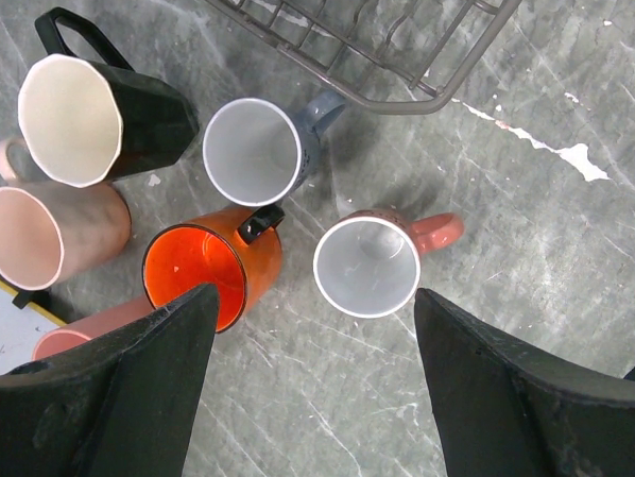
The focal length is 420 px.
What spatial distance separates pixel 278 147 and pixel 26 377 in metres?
0.309

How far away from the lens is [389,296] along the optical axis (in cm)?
28.3

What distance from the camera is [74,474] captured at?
0.202 ft

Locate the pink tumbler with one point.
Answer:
[70,340]

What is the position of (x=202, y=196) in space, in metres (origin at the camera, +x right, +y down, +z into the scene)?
(-0.106, -0.039, 0.384)

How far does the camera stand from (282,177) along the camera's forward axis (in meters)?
0.334

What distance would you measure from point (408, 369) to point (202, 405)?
228 mm

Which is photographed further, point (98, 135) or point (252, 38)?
point (252, 38)

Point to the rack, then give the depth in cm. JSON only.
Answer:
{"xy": [405, 48], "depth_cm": 30.9}

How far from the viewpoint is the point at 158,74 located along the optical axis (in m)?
0.366

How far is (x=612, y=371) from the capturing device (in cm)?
32.5

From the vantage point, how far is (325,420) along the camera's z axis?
1.341 feet

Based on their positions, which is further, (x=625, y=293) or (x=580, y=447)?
(x=625, y=293)

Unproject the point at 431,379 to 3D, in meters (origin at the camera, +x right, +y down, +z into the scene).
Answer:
(0.037, 0.045, 0.133)

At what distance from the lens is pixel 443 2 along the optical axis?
0.968 ft

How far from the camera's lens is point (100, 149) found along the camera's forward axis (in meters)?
0.294

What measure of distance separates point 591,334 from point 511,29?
238 millimetres

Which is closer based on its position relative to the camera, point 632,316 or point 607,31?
point 607,31

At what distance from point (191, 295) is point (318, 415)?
33.0cm
